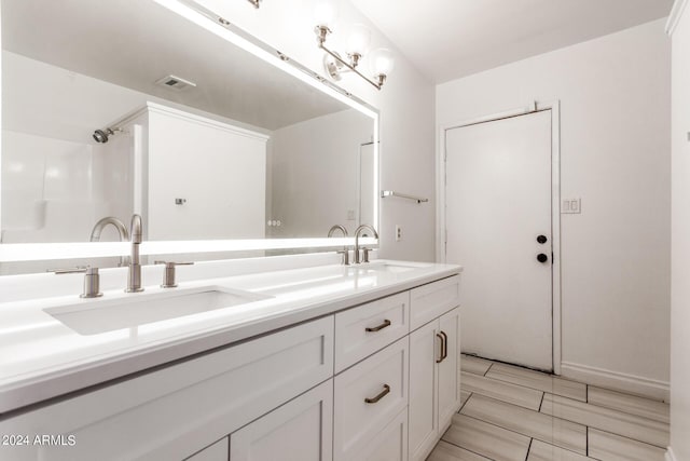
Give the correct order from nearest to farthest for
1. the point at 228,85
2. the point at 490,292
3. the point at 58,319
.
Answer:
1. the point at 58,319
2. the point at 228,85
3. the point at 490,292

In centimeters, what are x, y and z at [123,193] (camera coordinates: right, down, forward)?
(-68, -11, 101)

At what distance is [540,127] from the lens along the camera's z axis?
240cm

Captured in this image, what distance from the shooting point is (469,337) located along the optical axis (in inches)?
106

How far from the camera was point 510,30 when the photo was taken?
6.97ft

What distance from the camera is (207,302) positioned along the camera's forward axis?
1019 millimetres

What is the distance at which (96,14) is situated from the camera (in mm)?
978

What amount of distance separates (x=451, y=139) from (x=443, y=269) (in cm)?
163

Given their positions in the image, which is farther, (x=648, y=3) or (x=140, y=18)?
(x=648, y=3)

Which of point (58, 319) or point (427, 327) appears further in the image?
point (427, 327)

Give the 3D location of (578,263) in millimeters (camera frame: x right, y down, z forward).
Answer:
(1592, 228, 2262)

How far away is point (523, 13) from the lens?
1950mm

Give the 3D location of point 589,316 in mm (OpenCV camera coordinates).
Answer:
(1637, 578, 2223)

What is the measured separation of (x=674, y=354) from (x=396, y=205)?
1.53 m

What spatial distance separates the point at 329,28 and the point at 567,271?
216 centimetres

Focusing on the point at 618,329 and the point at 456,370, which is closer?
the point at 456,370

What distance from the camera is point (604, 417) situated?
1.81 metres

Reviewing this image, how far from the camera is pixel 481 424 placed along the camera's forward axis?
68.2 inches

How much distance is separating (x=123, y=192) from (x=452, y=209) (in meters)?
2.39

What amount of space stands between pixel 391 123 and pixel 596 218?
150 centimetres

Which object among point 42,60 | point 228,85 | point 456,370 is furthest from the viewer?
point 456,370

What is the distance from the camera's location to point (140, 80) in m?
1.07

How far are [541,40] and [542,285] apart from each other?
66.2 inches
